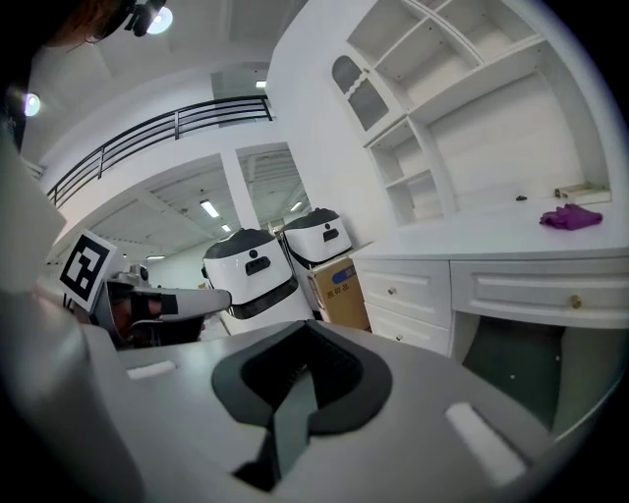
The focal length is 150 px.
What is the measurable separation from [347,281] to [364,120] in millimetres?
964

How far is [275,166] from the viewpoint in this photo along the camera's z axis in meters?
2.905

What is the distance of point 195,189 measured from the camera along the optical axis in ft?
7.691

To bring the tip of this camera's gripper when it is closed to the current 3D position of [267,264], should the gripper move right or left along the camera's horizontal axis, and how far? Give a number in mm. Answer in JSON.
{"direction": "left", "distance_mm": 279}

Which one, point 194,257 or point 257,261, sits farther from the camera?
point 194,257

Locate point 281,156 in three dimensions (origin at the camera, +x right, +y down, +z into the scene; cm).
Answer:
(-61.1, -181.0, 260.0)

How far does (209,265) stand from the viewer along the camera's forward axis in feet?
2.743

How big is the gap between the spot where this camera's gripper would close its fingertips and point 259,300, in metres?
0.833

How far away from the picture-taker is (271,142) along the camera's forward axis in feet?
6.054

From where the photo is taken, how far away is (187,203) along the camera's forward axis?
8.734 ft

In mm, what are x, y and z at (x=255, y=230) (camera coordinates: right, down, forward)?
(-381, -123, 936)

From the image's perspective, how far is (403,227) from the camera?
746 millimetres

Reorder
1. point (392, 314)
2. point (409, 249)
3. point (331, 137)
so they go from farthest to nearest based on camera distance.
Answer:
point (331, 137) → point (392, 314) → point (409, 249)

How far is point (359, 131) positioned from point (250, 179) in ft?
8.879

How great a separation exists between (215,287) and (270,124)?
237.8 centimetres

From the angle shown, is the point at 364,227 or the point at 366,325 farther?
the point at 364,227

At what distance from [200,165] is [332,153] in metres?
1.773

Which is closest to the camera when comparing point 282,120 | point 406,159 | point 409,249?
point 409,249

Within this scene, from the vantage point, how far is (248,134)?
1691 millimetres

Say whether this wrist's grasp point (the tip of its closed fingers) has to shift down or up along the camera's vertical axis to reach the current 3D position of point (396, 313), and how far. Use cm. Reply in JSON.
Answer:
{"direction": "down", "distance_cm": 19.0}

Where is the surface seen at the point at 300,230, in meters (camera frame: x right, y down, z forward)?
(-0.102, -0.151, 1.191)

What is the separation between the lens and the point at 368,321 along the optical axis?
97.0 cm

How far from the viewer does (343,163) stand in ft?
3.938

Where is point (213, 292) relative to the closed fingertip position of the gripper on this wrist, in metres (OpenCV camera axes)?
(-0.099, -0.007, 0.032)

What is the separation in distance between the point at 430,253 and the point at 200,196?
12.572 ft

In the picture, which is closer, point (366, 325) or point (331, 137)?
point (366, 325)

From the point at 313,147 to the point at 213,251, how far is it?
57.39 inches
